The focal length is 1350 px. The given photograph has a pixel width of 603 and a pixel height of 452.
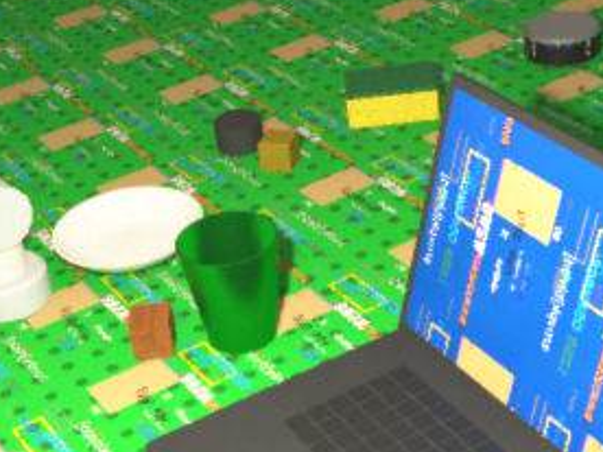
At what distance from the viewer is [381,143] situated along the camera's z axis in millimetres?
1413

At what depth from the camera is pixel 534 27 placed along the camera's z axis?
1.526 m

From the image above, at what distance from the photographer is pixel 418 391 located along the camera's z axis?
1.038 meters

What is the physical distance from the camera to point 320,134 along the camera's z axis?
1.445m

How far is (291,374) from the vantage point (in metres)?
1.096

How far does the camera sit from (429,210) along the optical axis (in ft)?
3.497

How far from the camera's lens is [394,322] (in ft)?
3.744

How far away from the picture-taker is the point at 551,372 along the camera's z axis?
3.134ft
